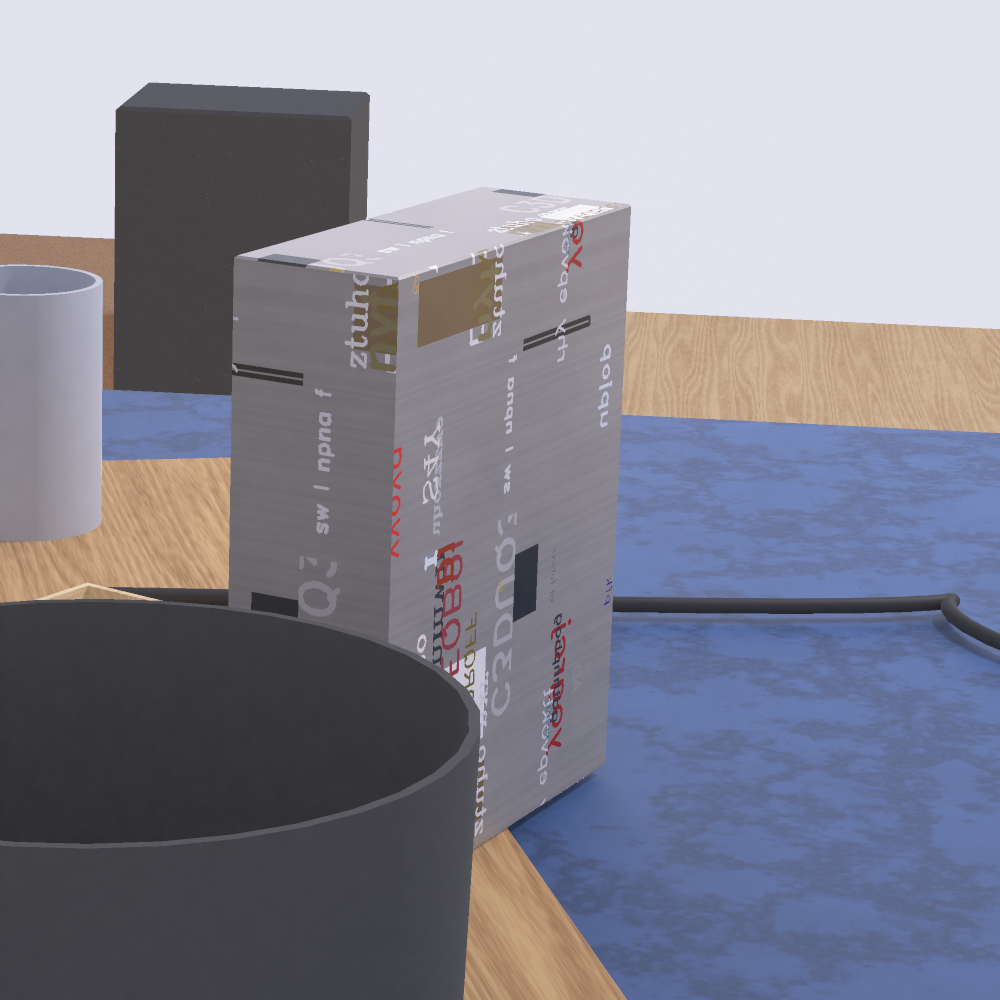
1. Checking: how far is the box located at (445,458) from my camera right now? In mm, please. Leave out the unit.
1034
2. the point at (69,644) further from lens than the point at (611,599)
No.
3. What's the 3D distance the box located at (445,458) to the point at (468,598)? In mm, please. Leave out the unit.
53
